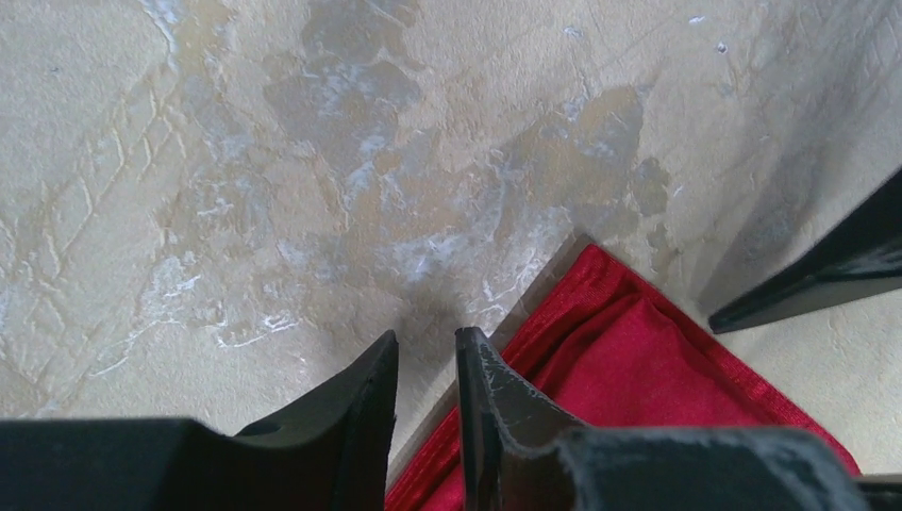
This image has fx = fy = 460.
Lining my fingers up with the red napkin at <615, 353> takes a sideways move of 2.5 inches to the right.
